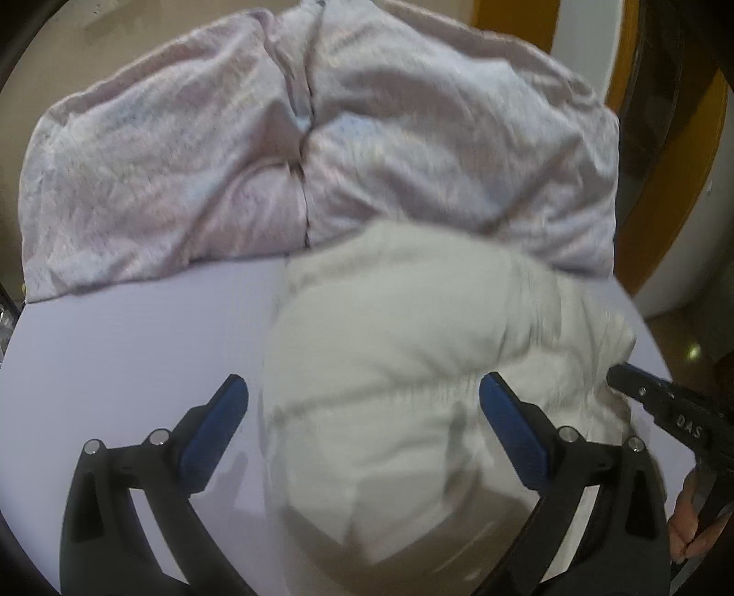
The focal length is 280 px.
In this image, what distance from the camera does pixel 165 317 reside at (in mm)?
232

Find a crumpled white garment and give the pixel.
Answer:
(390,367)

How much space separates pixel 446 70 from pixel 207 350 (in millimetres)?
382

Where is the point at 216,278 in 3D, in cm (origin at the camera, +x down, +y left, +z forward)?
(-2.6, 16.8, 28.9)

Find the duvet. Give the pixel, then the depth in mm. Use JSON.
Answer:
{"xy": [321, 138], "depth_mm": 289}

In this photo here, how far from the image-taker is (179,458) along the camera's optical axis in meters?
0.057

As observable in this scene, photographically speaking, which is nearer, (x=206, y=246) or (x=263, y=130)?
(x=263, y=130)

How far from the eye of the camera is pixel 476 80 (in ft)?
0.773

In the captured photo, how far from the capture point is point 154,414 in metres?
0.170

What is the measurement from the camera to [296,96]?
260 mm

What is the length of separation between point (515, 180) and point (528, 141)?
0.184 ft

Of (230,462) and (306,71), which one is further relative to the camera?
(306,71)

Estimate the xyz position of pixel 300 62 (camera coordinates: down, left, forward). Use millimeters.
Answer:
(-279, 76, 236)

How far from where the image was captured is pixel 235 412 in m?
0.095

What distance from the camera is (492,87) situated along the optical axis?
0.239 metres

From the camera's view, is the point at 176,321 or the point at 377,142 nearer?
the point at 176,321

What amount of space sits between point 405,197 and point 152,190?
0.990 feet

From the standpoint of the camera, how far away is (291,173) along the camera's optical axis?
31.6 centimetres

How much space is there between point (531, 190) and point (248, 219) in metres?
0.367
